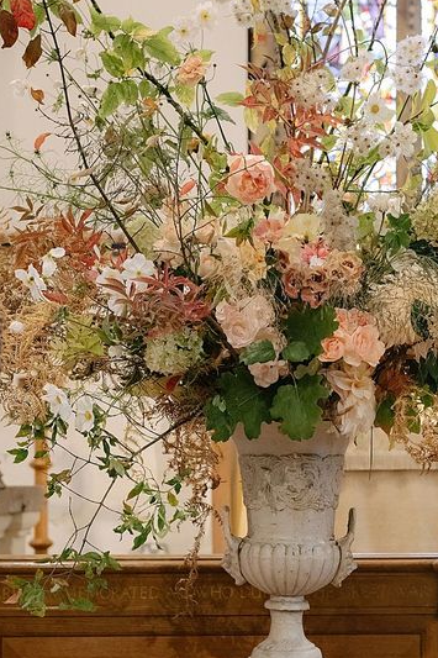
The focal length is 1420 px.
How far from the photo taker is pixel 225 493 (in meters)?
6.47

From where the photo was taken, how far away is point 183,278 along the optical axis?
2200 mm

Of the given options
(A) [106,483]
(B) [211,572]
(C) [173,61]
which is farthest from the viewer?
(A) [106,483]

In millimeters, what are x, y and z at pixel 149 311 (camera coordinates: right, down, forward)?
(-109, -27, 2244)

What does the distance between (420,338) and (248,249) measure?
32 cm

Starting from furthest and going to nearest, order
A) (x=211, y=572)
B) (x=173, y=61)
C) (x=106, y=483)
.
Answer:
(x=106, y=483), (x=211, y=572), (x=173, y=61)

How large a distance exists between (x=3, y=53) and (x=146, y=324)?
5.56m

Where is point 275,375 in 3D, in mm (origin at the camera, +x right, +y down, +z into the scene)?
(88, 73, 2202)

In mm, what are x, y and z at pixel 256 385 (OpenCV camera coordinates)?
(60, 91, 2283)

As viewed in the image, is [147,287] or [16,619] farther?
[16,619]

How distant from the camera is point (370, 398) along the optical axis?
2215 mm

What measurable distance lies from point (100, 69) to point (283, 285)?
0.52 m

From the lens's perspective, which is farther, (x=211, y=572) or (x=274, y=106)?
(x=211, y=572)

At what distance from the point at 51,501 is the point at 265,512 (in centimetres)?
490

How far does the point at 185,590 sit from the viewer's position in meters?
3.02

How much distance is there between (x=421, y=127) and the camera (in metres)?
2.33

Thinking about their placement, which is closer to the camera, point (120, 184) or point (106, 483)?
point (120, 184)

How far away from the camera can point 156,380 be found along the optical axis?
2.36m

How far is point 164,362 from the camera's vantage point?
221 centimetres

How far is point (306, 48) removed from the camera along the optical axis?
229 centimetres

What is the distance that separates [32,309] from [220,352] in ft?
1.13

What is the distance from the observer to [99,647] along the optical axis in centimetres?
315

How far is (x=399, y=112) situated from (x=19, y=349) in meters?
0.76
